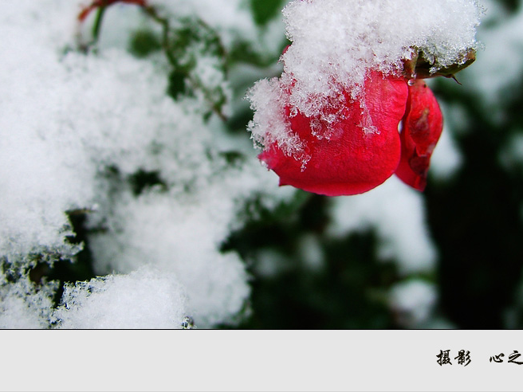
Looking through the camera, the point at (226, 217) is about 23.0 centimetres away.
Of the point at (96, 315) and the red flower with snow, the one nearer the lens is the red flower with snow.
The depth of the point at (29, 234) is 18.0 centimetres.
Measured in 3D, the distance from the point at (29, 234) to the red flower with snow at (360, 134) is 10.8 centimetres.
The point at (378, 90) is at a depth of 14.3 centimetres.
